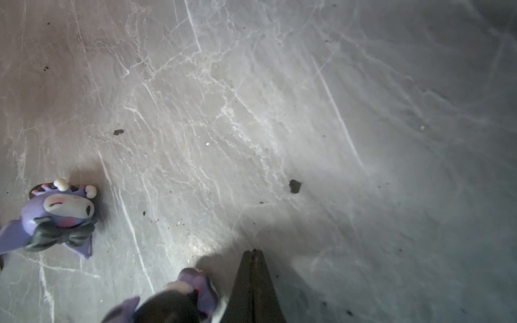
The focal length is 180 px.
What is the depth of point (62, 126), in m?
0.17
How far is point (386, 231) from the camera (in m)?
0.09
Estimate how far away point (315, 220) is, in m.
0.09
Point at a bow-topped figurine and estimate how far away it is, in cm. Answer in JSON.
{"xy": [56, 220], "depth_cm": 11.7}
